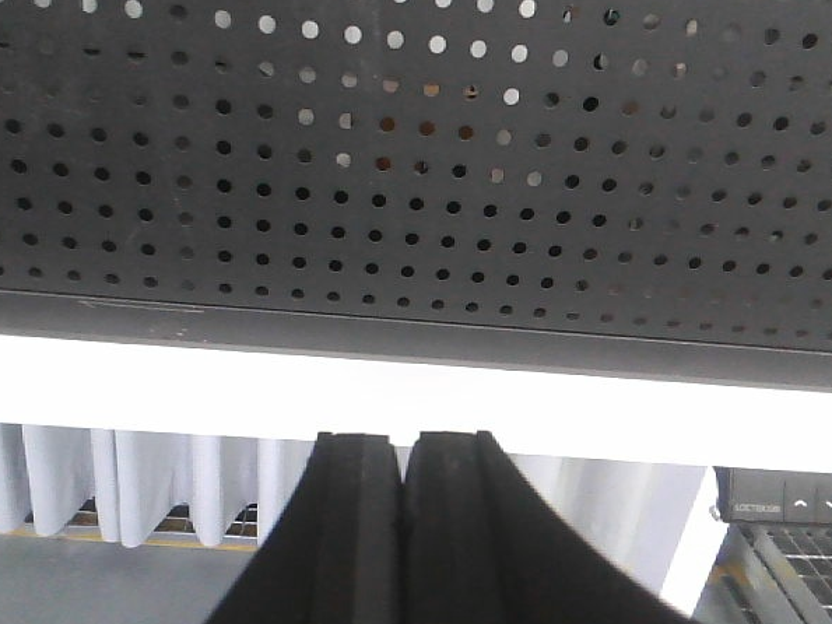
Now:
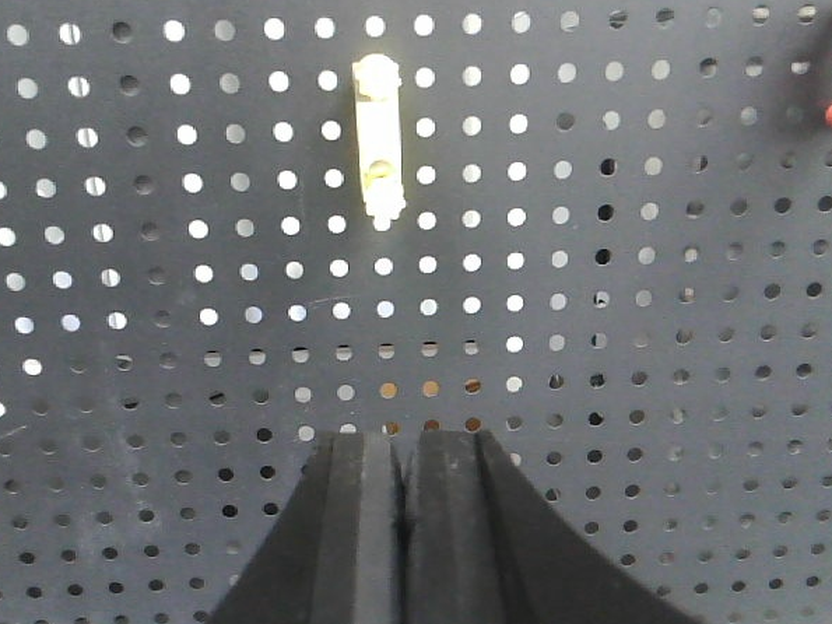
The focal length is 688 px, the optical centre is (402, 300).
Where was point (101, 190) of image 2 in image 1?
out of view
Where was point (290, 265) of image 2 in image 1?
out of view
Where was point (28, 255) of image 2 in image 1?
out of view
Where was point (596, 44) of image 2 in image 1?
out of view
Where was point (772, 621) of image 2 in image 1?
[750, 237]
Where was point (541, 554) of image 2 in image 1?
on the gripper
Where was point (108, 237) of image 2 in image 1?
out of view
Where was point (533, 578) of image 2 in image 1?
on the gripper
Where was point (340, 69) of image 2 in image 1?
out of view
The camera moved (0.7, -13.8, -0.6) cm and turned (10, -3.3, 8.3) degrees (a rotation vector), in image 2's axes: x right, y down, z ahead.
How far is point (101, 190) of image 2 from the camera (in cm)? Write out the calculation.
In image 1: out of view, so can't triangulate
Depth ≈ 23.4 cm
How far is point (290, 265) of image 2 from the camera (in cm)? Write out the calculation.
In image 1: out of view, so can't triangulate
Depth ≈ 24.5 cm
